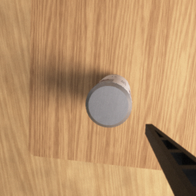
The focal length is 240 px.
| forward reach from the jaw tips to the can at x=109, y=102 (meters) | 0.108 |
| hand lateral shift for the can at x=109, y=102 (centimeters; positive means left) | -3.3 |
